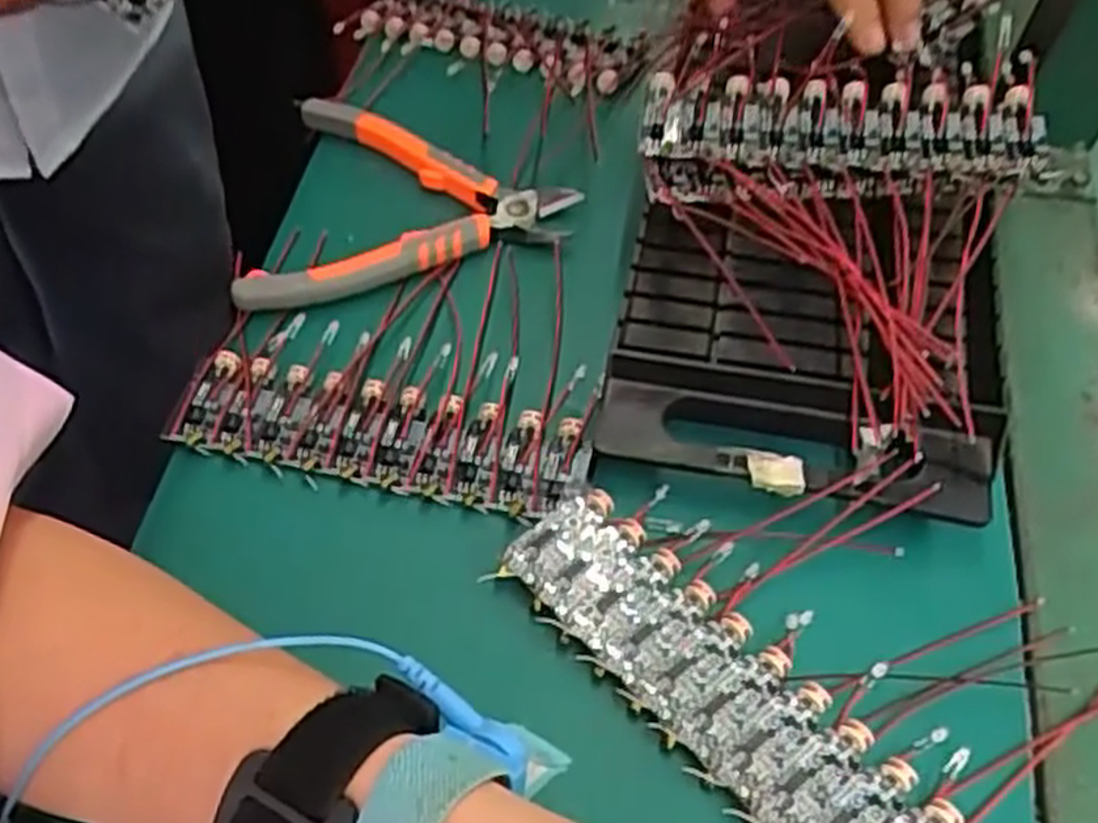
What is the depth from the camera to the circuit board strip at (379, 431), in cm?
39.2
